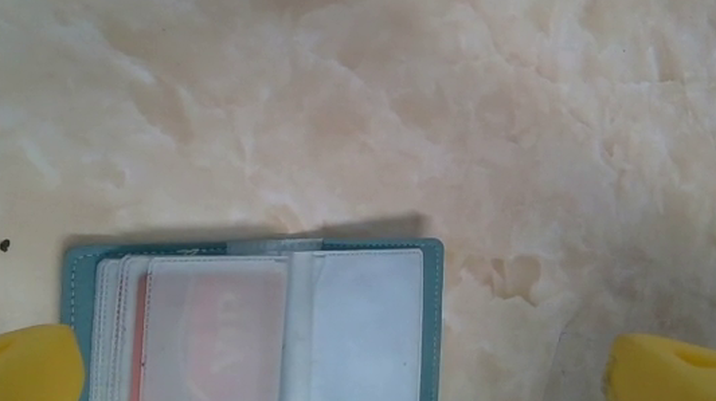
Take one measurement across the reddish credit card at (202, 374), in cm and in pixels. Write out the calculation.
Actual size: about 5.7 cm
Opposite edges: (133, 370), (279, 380)
Apparent size = sqrt((279 - 133)^2 + (380 - 370)^2) = 146 px
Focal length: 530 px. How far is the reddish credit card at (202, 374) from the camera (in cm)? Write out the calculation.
Distance from the camera = focal length * actual size / apparent size = 530 * 5.7 / 146 = 20.7 cm
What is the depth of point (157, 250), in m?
0.196
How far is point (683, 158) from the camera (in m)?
0.375
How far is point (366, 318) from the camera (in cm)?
23.1
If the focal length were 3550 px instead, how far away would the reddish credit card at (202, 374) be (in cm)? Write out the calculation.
Distance from the camera = focal length * actual size / apparent size = 3550 * 5.7 / 146 = 138.6 cm
